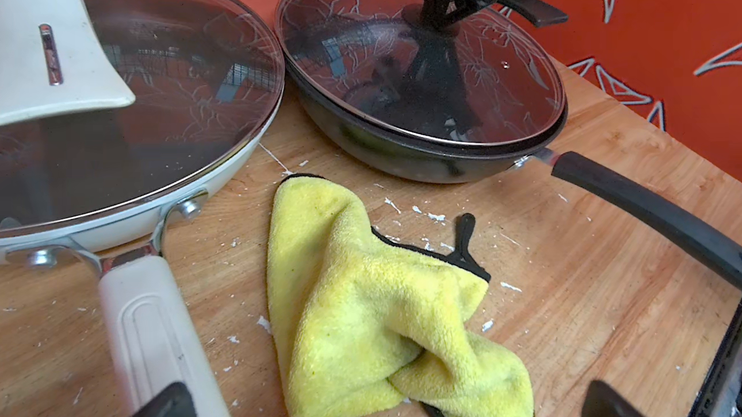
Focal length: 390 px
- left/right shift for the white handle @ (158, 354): 88 mm to the left
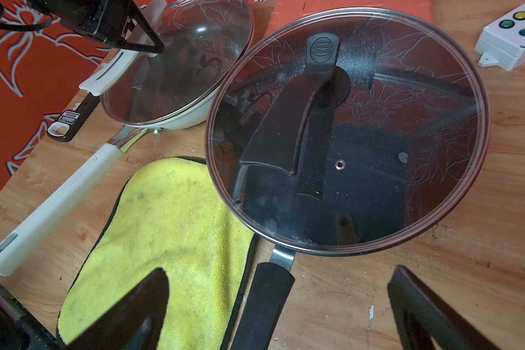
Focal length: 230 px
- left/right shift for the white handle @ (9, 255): 296 mm to the left
